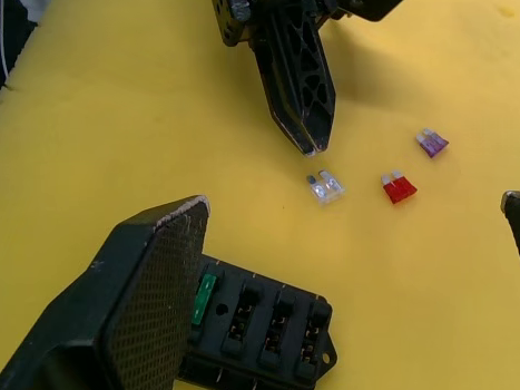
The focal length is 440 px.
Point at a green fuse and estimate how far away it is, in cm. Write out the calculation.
Position in the image: (208, 280)
Edges: (193, 323), (211, 274)
Span in pixels = sqrt((211 - 193)^2 + (323 - 274)^2) = 52 px
True span ≈ 1.9 cm
Depth = focal length * true span / span in pixels = 440 * 1.9 / 52 = 16.1 cm
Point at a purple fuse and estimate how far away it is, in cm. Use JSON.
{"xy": [431, 140], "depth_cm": 29.5}
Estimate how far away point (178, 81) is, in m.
0.256
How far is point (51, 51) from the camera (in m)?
0.241
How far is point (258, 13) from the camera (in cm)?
22.3
